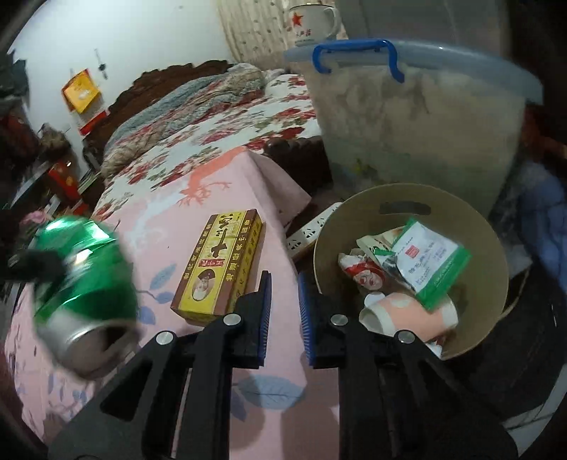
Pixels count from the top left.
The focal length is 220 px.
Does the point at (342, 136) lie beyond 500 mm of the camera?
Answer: No
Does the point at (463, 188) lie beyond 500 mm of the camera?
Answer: No
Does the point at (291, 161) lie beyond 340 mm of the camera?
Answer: Yes
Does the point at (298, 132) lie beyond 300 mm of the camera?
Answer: Yes
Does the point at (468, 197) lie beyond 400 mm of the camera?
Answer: No
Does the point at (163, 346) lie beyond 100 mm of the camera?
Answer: No
